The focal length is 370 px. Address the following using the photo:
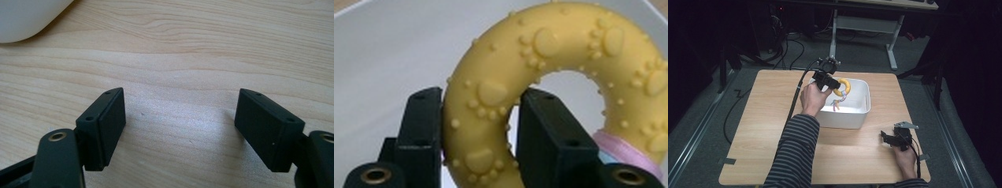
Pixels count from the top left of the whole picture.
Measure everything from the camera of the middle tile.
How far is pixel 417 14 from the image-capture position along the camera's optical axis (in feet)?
0.70

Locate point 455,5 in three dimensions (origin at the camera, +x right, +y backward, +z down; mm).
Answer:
(-30, -236, -57)

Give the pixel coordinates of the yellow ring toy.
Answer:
(578, 35)

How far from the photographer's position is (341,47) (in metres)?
0.19

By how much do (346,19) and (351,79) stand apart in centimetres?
5.8

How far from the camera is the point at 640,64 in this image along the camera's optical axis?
0.307 ft

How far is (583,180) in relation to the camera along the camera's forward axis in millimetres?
77

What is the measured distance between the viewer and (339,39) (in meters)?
0.18

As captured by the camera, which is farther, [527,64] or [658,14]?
[658,14]

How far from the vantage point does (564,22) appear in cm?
9.1

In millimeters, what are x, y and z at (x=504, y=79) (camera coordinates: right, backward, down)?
(0, -91, -4)

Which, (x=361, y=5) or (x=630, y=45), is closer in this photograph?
(x=630, y=45)

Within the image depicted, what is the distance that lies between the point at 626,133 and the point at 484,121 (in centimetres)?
3.6

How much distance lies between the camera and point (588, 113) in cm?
30.3

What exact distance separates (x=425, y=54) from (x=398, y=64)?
0.02 metres

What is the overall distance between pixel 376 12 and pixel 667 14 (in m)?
0.33

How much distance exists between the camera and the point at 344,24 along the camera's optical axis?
17.9 centimetres

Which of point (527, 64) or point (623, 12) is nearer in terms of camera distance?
point (527, 64)
